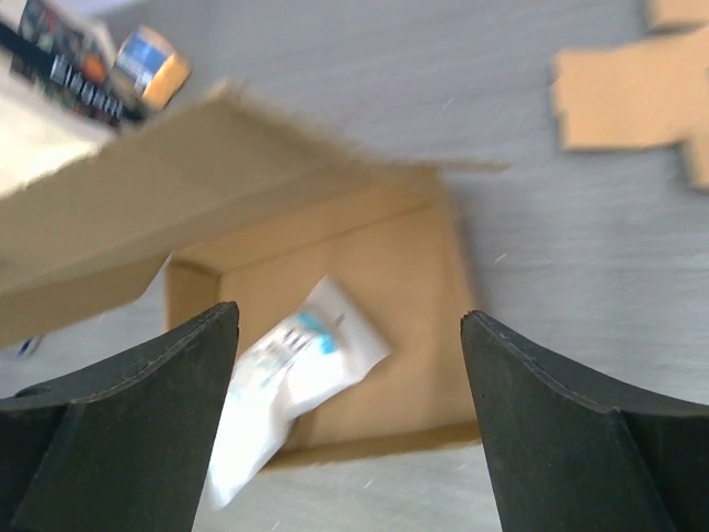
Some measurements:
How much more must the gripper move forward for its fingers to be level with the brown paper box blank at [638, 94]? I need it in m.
0.221
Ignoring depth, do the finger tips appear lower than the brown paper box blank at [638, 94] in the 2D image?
yes
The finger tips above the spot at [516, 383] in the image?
yes
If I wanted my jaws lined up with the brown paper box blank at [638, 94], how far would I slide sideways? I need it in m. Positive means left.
-0.211
